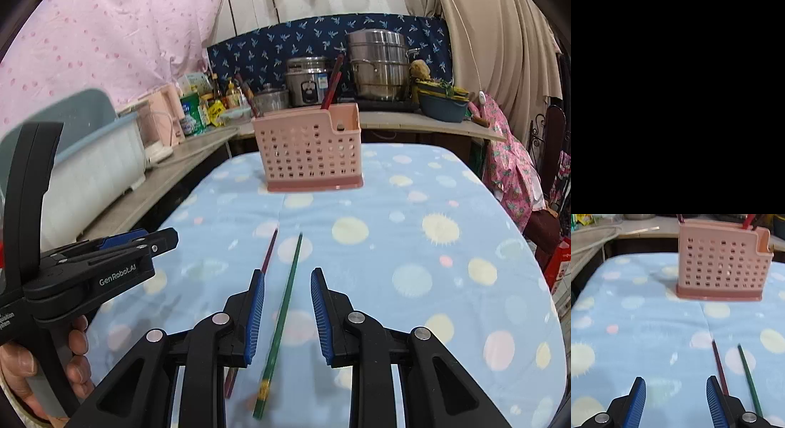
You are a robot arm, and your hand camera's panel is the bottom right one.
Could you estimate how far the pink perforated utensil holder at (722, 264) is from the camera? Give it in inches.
13.1 in.
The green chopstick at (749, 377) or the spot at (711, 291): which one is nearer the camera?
The green chopstick at (749, 377).
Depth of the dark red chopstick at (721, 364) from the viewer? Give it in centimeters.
25.9 cm.
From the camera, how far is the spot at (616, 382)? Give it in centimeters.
23.1 cm.
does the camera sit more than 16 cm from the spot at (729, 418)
Nope.
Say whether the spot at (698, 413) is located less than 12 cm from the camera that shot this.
Nope.
